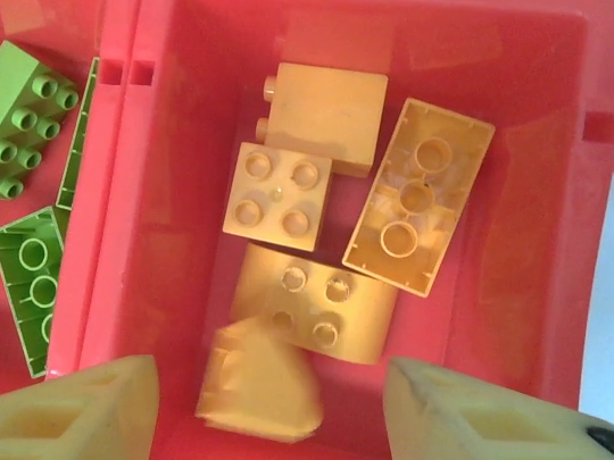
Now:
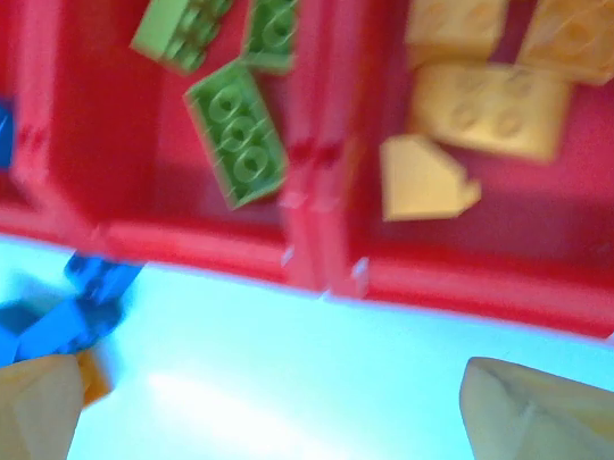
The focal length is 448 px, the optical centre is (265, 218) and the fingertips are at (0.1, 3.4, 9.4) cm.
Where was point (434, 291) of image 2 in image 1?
out of view
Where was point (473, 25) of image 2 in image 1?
[290, 229]
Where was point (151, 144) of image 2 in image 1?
out of view
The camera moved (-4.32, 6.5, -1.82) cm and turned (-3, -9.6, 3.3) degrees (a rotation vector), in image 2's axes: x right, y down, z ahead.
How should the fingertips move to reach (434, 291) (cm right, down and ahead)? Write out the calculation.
Match in image 1: out of view, so can't triangulate
Depth ≈ 16.9 cm
Right of the camera = (x - centre x) * depth / focal length = (434 - 265) * 16.9 / 448 = 6.4 cm
Down from the camera = (y - centre y) * depth / focal length = (291 - 218) * 16.9 / 448 = 2.8 cm
From the fingertips = (right, down, depth) - fingertips = (6.4, 2.8, 16.9) - (0.1, 3.4, 9.4) = (6.3, -0.6, 7.5) cm
Is that point where the fingertips would close? no
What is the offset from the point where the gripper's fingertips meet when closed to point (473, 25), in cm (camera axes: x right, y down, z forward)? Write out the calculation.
Match in image 1: (290, 229)
Lens distortion: small
Corrected for the turn = (290, 229) rotated by (3, 9.6, -3.3) degrees = (367, 202)
Disparity in y = 202 - 25 = 177 px
Pixels from centre = 202 - 218 = -16 px
Depth = (focal length * move down - pixels from centre * move ahead) / disparity = (448 * 6.5 - (-16) * (-1.82)) / 177 = (2912 - 29.12) / 177 = 2882.88 / 177 = 16.3 cm
Right of the camera ≈ 7.7 cm
Down from the camera ≈ -7.1 cm
From the fingertips = (right, down, depth) - fingertips = (7.7, -7.1, 16.3) - (0.1, 3.4, 9.4) = (7.6, -10.5, 6.9) cm
Is that point where the fingertips would close? no
